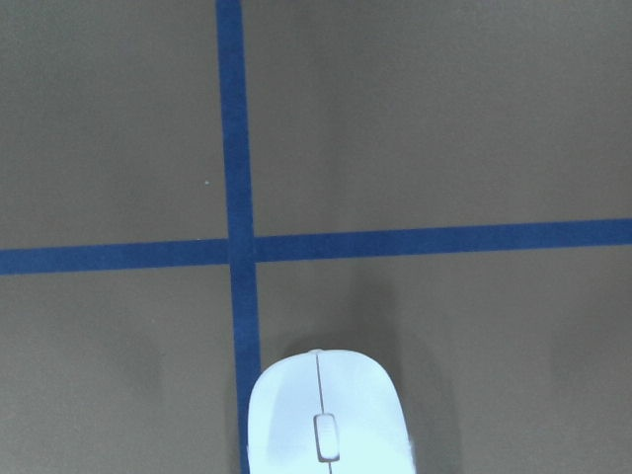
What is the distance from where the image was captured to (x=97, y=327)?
0.181 metres

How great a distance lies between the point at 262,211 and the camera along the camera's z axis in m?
0.178

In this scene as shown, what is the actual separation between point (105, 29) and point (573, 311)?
0.211 metres

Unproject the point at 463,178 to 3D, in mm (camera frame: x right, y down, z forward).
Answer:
(57, -23, 176)

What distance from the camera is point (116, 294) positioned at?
18.0cm

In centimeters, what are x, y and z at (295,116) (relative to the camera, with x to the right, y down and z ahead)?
(-0.8, -4.7, 17.7)

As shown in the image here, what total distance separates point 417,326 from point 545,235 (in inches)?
2.38

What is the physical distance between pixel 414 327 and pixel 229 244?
0.079 metres

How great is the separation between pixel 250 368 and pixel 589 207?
145 millimetres

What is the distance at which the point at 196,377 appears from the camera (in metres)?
0.180

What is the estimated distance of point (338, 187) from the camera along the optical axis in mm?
177

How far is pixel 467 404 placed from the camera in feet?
0.584

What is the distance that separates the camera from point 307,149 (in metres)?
0.177

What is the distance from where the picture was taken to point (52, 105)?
0.585ft

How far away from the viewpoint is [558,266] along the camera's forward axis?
17.6cm

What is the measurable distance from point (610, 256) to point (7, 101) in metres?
0.242

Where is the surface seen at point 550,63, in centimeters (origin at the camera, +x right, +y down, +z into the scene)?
(8.9, -6.7, 17.4)

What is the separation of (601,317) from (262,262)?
0.133 meters
